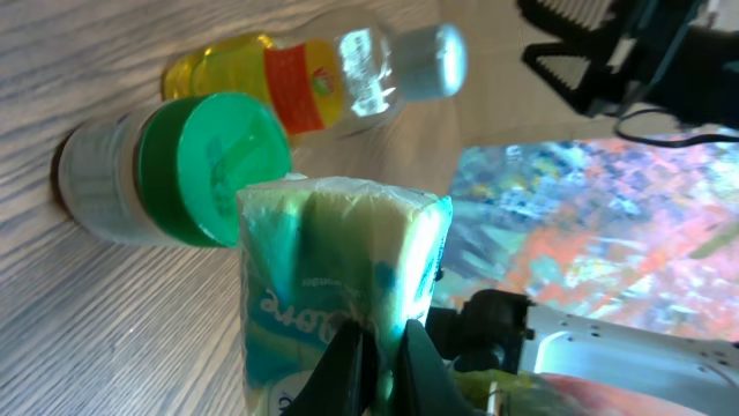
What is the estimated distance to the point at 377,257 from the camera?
88mm

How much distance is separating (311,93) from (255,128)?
0.104 feet

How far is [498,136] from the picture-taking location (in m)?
0.894

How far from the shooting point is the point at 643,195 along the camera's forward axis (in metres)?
0.858

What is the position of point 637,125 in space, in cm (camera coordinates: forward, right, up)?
(76.3, 54.9, 17.1)

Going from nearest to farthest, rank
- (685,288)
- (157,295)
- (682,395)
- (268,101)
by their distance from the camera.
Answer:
(268,101) → (157,295) → (682,395) → (685,288)

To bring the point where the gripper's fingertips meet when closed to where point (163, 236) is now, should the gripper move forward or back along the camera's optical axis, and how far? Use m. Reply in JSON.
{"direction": "forward", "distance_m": 0.056}

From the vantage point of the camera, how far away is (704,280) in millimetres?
908

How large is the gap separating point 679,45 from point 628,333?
28.9cm

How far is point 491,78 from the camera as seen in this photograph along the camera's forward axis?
81.6cm

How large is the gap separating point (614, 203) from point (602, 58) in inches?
30.98

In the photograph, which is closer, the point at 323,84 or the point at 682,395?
the point at 323,84

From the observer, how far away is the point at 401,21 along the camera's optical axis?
1.840 feet

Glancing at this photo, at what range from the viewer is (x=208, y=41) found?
24.5 cm

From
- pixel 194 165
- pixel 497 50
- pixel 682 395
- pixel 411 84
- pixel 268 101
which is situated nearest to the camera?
pixel 194 165

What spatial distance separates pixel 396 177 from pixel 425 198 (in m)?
0.443

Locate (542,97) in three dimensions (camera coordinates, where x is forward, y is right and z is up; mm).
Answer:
(806, 370, 240)

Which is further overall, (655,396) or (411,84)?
(655,396)

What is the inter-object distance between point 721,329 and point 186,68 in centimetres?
132.0

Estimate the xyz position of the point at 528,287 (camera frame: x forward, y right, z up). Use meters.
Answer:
(1.133, 0.477, -0.237)

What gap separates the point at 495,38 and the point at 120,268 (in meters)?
0.786

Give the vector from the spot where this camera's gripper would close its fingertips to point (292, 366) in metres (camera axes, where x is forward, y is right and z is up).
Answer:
(0.005, -0.020, -0.009)

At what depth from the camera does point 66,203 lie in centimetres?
16.8

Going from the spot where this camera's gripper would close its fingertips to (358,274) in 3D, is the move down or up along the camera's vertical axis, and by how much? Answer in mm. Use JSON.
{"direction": "up", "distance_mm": 18}

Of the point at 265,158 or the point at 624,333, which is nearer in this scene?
the point at 265,158

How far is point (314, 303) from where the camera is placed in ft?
0.312

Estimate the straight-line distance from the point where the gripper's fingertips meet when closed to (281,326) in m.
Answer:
0.023
